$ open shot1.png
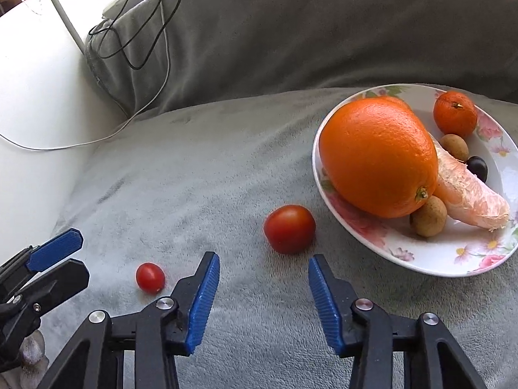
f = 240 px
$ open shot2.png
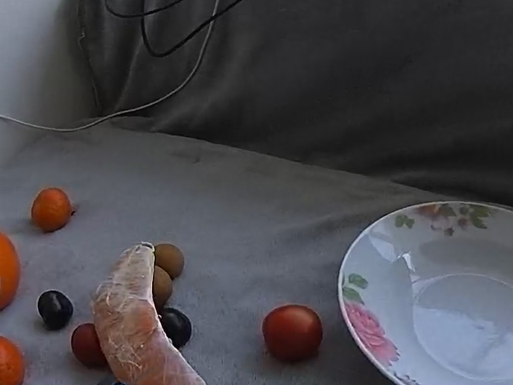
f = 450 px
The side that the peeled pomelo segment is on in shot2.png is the left.
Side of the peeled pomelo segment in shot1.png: right.
